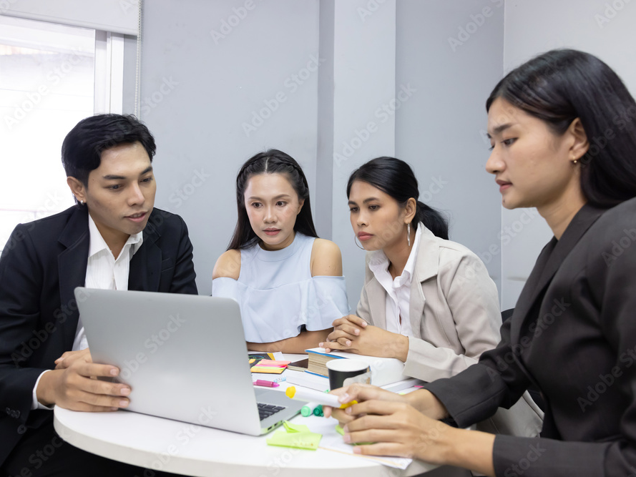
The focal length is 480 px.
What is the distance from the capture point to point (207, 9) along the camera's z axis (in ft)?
8.81

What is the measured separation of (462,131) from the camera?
10.4ft

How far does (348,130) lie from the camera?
2699mm

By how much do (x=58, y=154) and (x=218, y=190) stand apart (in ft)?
2.68

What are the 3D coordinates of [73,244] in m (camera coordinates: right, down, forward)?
(-0.79, 0.02, 1.57)

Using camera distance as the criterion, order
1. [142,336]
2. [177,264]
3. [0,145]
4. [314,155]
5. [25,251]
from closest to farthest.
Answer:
[142,336]
[25,251]
[177,264]
[0,145]
[314,155]

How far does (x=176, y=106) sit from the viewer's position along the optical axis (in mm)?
2628

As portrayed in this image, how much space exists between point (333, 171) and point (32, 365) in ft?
5.57

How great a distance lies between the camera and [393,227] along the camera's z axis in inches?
74.4

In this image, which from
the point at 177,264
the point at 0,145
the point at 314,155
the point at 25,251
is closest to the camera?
the point at 25,251

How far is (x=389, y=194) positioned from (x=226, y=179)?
115cm

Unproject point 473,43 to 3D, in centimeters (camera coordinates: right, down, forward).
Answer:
(102, -128, 317)

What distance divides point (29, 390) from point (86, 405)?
303 mm

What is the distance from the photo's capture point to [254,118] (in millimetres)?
2775

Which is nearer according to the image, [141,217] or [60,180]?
[141,217]

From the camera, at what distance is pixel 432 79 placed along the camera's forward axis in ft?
10.1

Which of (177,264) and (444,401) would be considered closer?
(444,401)

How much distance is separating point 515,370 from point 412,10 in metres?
2.57

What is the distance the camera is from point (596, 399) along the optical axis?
2.87 feet

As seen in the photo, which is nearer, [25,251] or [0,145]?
[25,251]

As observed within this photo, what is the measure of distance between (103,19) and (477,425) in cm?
250

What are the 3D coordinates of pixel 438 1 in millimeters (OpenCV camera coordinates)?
(766, -1513, 3075)

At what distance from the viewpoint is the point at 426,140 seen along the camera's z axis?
10.1 ft
